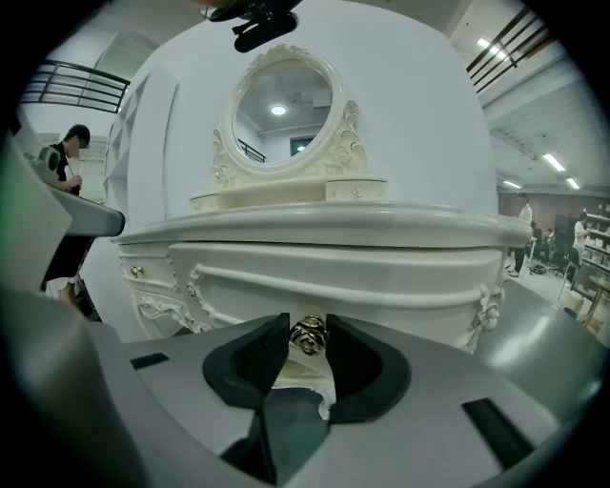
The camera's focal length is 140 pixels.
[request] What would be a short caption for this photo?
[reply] Gripper at a white vanity
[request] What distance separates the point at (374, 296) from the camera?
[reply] Around 9.9 cm.
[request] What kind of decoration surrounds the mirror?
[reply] The mirror has an ornate cream frame with carved, scrolling shapes.
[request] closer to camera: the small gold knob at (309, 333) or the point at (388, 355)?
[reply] The point at (388, 355), by the look of it.
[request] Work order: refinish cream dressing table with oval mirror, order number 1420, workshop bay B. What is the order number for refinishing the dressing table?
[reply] The order number is 1420.
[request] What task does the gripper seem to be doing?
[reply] It seems to be grasping a drawer knob on the dressing table, probably to open or close the drawer.
